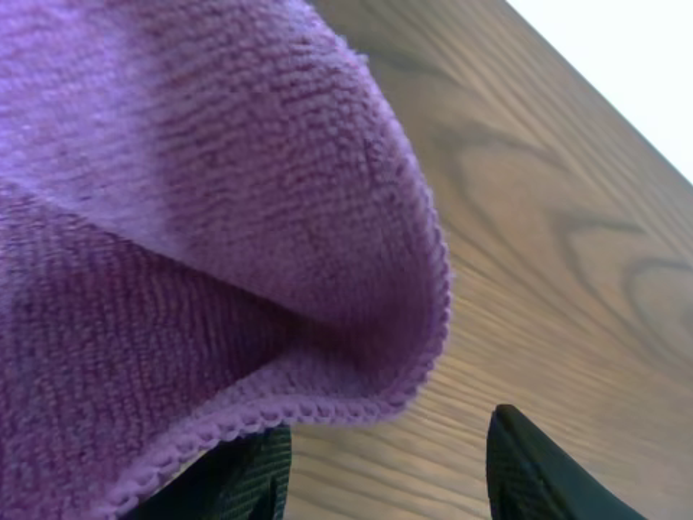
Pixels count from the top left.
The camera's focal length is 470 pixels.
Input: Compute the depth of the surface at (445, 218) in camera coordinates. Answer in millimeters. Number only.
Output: 278
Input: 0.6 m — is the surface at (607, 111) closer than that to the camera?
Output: Yes.
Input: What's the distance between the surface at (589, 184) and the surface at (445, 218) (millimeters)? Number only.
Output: 132
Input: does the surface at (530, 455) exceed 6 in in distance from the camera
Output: No.
